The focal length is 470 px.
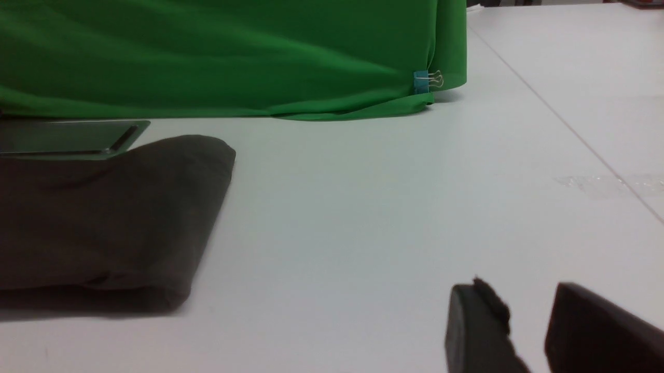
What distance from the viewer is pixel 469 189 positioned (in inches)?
19.51

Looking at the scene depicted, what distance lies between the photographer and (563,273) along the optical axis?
0.382 m

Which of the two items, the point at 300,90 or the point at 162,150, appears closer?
the point at 162,150

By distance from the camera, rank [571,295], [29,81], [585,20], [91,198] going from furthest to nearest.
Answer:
[585,20] > [29,81] > [91,198] > [571,295]

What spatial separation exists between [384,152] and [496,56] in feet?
1.592

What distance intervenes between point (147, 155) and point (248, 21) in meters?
0.238

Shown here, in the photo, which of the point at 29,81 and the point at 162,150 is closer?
the point at 162,150

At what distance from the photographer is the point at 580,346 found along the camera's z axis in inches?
3.71

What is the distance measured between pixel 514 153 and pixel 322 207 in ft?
0.832

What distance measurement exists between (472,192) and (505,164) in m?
0.080

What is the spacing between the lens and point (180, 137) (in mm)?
533

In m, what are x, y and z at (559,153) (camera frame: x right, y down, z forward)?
(0.260, -0.050, 0.564)

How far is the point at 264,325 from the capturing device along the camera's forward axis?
34.1 cm

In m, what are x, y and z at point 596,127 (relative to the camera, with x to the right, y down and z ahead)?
(0.336, -0.090, 0.624)

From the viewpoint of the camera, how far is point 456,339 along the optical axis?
0.297ft

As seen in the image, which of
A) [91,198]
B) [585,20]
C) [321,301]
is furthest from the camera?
[585,20]

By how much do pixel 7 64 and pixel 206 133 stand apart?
300 millimetres

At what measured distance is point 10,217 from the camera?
1.457 feet

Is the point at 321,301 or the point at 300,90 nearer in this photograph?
the point at 321,301

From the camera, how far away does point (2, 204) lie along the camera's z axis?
1.527 feet

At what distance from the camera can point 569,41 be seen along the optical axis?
101.9 cm

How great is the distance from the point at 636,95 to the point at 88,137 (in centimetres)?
79.3

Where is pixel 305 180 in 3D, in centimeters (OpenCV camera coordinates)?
(-4.0, -1.6, 52.1)
